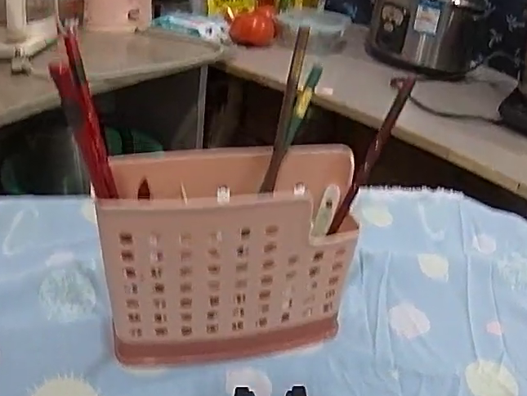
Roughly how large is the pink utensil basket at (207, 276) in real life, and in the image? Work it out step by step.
Real span: about 18.0 cm
Edges: (103, 263), (356, 244)
Apparent span = sqrt((356 - 103)^2 + (263 - 244)^2) = 254 px
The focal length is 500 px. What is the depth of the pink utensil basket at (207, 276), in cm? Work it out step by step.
Distance from the camera = focal length * real span / apparent span = 500 * 18.0 / 254 = 35.4 cm
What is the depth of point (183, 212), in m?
0.300
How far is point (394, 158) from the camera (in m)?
0.851
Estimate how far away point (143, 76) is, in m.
0.750
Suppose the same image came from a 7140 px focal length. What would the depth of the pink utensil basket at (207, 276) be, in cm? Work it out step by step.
Distance from the camera = focal length * real span / apparent span = 7140 * 18.0 / 254 = 506.0 cm
